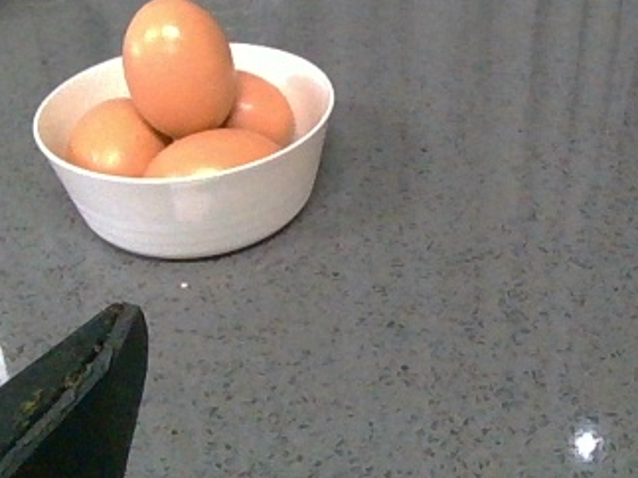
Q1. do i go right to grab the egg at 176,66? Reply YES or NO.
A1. NO

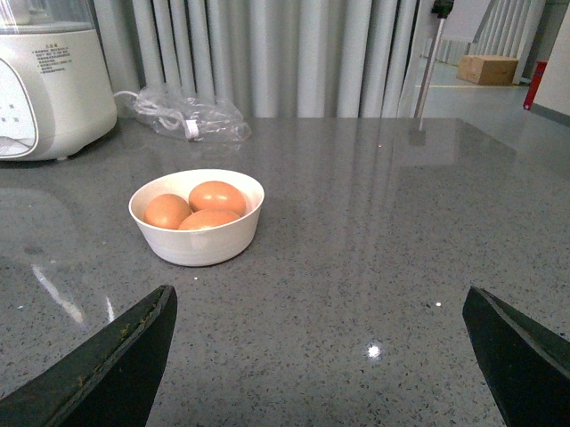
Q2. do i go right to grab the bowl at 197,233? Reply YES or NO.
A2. NO

